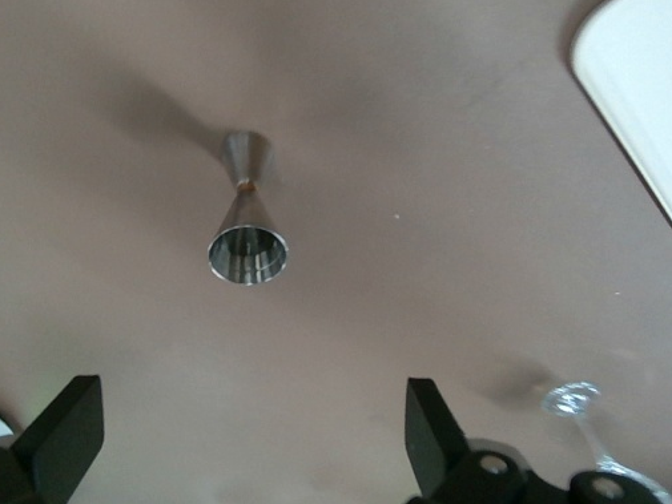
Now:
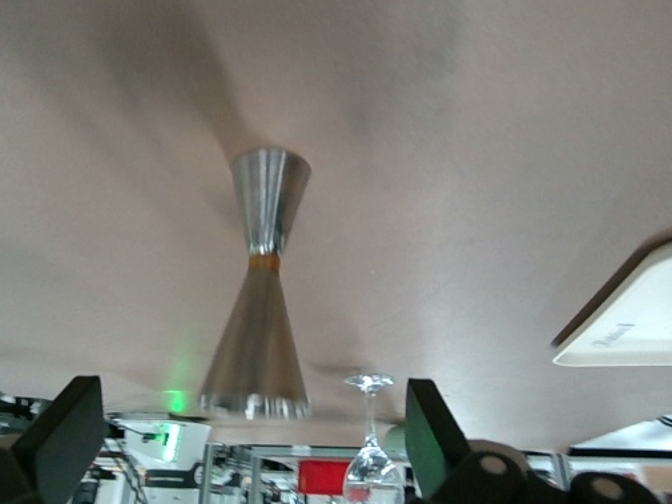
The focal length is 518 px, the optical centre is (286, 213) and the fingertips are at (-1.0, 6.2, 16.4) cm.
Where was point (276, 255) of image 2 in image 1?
[253, 184]
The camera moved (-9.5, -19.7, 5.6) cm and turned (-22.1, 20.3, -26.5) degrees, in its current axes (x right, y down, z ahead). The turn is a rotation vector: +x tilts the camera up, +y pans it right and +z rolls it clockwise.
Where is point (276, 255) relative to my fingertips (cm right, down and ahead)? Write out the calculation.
Same point in image 1: (253, 184)
Lens distortion: small
Corrected for the turn = (253, 184) rotated by (22.1, -20.3, 26.5) degrees = (119, -102)
Shift in y = -102 - 255 = -357 px
Pixels from centre = -102 - 213 = -315 px
Depth = (focal length × move down - pixels from centre × move ahead) / shift = (518 × (-19.7) - (-315) × 5.6) / (-357) = (-10204.6 - (-1764)) / (-357) = -8440.6 / (-357) = 23.6 cm
Right of the camera = (x - centre x) × depth / focal length = (276 - 286) × 23.6 / 518 = -0.5 cm
Down from the camera = (y - centre y) × depth / focal length = (255 - 213) × 23.6 / 518 = 1.9 cm
From the fingertips = (right, down, depth) - fingertips = (-0.5, 1.9, 23.6) - (-1.0, 6.2, 16.4) = (0.5, -4.3, 7.2) cm
Between the fingers? no
